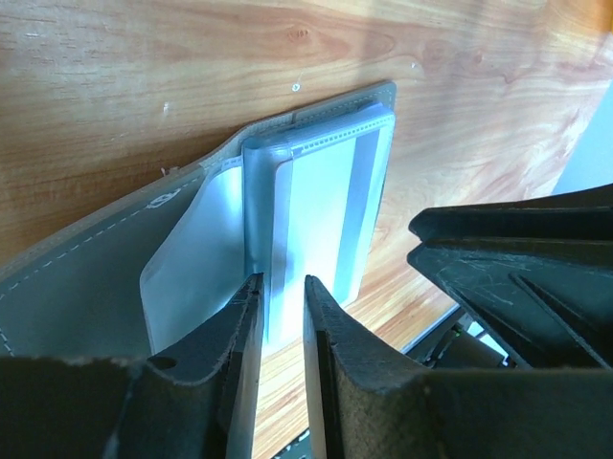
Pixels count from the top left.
| farther from camera (the surface at (558, 185) vs the surface at (19, 36)) | surface at (558, 185) |
| the surface at (215, 85)-the surface at (211, 354) closer to camera | surface at (211, 354) |
| the surface at (31, 75) depth value (cm) | 7.8 |
| the surface at (536, 33) compared to the surface at (283, 93), nearer | surface at (283, 93) |
